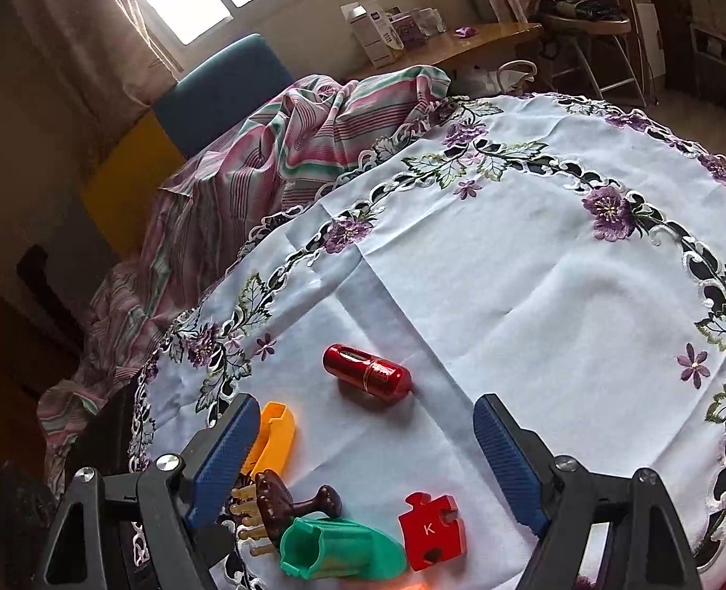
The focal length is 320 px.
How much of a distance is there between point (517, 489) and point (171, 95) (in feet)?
3.471

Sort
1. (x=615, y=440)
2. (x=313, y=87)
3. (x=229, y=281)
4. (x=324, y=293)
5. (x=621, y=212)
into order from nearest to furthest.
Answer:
(x=615, y=440) → (x=621, y=212) → (x=324, y=293) → (x=229, y=281) → (x=313, y=87)

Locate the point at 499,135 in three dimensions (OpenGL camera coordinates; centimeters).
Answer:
(17.0, 20.1, -34.1)

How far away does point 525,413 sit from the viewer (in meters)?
0.165

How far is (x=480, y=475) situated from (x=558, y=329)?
0.106 meters

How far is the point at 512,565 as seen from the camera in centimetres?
11.1

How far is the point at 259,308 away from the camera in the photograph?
0.361m

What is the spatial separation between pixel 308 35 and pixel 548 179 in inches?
42.60

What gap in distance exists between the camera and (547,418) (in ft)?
0.512

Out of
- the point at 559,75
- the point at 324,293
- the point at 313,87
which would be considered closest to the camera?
the point at 324,293

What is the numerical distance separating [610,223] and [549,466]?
233mm

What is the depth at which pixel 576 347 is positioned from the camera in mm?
171

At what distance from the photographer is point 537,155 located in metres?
0.291

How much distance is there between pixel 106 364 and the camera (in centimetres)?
59.9

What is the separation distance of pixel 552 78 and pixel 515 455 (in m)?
1.480

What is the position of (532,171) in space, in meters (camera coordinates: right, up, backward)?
(0.173, 0.128, -0.281)

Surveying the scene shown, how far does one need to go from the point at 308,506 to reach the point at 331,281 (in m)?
0.213

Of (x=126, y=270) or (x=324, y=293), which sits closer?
(x=324, y=293)

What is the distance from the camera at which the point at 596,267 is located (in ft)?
0.630

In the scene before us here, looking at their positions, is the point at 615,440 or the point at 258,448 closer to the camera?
the point at 615,440

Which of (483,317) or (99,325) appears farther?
(99,325)

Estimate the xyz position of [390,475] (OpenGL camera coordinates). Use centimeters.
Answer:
(1.8, -11.6, -18.3)

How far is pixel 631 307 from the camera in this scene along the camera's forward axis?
0.161 meters
